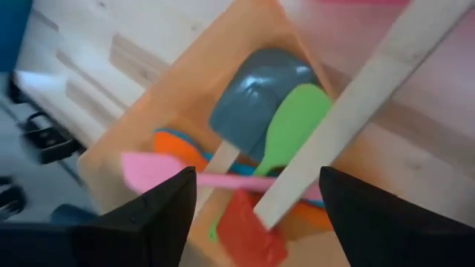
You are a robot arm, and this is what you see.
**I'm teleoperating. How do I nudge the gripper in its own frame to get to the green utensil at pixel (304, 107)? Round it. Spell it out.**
right: three centimetres / up: two centimetres / forward: six centimetres

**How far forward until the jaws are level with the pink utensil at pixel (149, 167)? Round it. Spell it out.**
eleven centimetres

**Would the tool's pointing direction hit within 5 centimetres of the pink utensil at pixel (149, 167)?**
no

